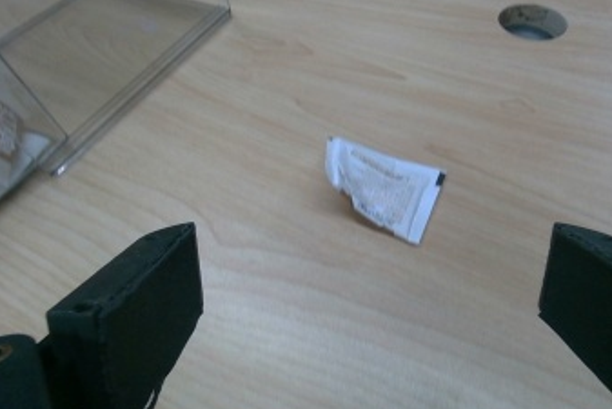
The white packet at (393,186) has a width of 58mm.
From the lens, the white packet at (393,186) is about 210mm away.
